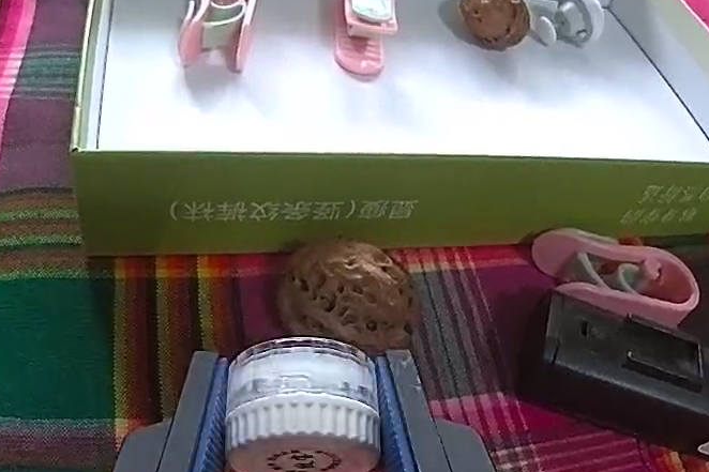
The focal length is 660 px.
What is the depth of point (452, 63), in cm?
23.9
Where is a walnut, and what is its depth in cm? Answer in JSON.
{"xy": [344, 289], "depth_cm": 13.6}
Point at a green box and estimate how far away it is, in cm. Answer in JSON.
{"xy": [648, 135], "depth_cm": 23.3}
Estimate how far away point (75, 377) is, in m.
0.139
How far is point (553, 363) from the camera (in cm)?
14.0
